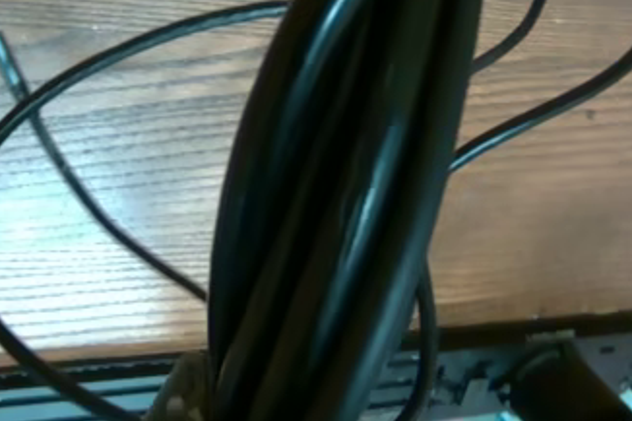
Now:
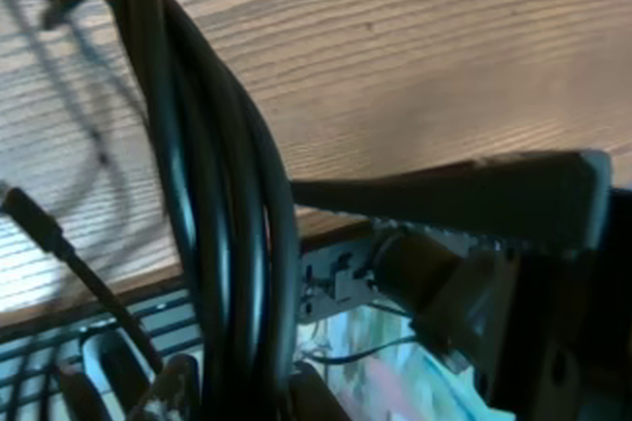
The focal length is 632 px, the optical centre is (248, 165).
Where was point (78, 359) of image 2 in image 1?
hidden
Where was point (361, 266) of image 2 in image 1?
[499, 376]
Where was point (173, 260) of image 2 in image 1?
hidden
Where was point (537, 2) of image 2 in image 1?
out of view
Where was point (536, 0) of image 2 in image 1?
out of view
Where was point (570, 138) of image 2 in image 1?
out of view
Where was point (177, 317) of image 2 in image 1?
hidden
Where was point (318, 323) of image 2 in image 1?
out of view
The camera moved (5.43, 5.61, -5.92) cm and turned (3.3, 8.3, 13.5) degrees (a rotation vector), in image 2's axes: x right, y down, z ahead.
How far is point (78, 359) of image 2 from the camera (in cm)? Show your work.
In image 1: hidden, so can't triangulate
Estimated depth ≈ 44.0 cm
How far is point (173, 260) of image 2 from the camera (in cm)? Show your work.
In image 1: hidden, so can't triangulate
Estimated depth ≈ 47.5 cm
